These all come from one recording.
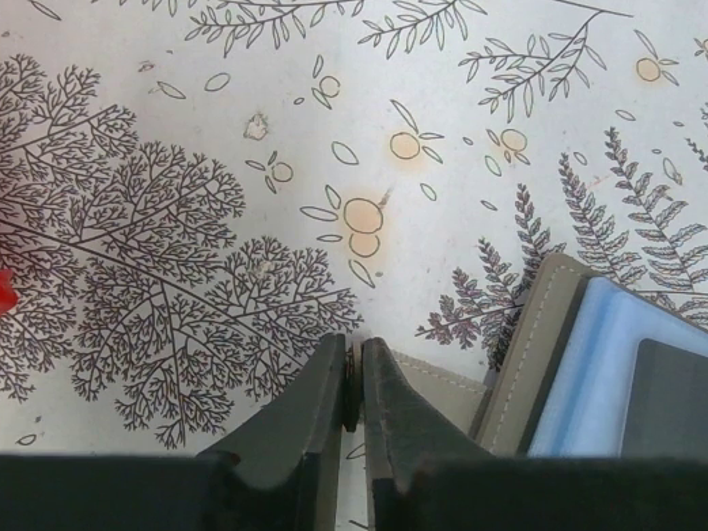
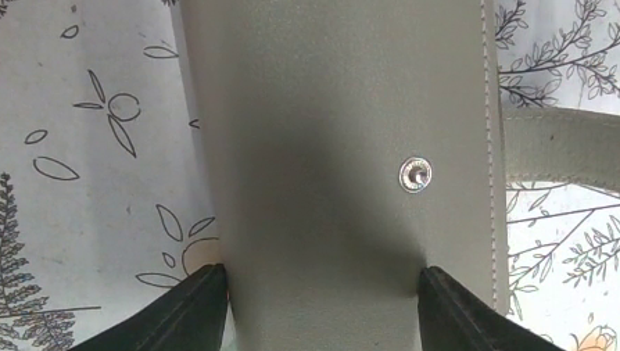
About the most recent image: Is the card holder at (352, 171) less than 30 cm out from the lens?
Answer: yes
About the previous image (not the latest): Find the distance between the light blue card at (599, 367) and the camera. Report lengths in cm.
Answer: The depth is 15.5 cm.
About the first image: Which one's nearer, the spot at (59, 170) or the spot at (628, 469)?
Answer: The nearer one is the spot at (628, 469).
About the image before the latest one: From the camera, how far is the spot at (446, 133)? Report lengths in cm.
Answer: 16.8 cm.
